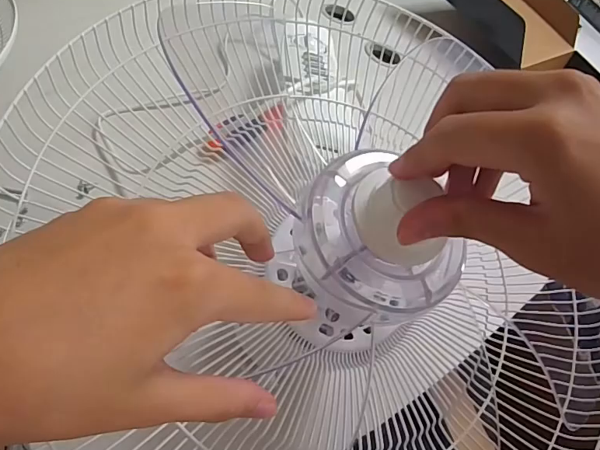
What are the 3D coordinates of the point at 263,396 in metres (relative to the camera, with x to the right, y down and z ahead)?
(-0.014, 0.069, 0.183)

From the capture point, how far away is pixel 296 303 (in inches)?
8.00

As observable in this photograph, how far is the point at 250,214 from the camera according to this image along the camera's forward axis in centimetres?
19.1

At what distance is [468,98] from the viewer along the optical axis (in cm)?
17.8

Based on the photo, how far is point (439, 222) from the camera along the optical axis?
195mm

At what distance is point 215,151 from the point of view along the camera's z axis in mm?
320

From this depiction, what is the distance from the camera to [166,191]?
29.0cm

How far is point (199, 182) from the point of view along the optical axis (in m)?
0.296

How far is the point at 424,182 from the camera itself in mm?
215

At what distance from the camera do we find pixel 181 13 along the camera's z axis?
0.382 m
